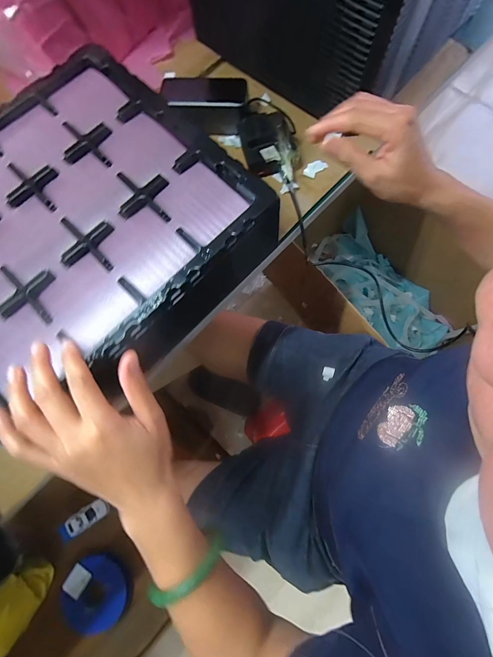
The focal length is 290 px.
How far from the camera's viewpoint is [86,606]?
88.5 cm

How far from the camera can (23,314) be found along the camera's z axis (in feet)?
1.046

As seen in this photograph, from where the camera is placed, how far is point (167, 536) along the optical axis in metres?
0.260

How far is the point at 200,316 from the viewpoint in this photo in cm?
56.4

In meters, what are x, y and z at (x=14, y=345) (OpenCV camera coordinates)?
(-0.232, 0.018, 0.309)

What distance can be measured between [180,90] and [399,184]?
361 millimetres

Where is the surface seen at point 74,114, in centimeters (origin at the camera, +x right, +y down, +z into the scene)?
(-20.9, -26.1, 37.8)

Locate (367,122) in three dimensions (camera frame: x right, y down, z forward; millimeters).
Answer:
(116, -195, 275)

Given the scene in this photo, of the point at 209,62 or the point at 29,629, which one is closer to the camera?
the point at 209,62

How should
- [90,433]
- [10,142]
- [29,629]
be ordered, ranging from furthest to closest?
[29,629]
[10,142]
[90,433]

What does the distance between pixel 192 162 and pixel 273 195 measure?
10.6 centimetres

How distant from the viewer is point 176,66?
1.652 ft

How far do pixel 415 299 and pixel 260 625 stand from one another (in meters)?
0.974

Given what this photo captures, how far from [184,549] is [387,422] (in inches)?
8.96

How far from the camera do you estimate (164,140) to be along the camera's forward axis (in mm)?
361

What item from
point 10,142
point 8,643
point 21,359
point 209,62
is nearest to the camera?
point 21,359

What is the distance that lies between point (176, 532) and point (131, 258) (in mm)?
274

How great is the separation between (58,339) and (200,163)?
250mm

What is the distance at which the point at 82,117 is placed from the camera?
376mm

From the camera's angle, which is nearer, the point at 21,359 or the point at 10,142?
the point at 21,359

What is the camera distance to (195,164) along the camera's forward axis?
35.1 centimetres

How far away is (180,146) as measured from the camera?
356 millimetres

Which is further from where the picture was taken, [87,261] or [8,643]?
[8,643]
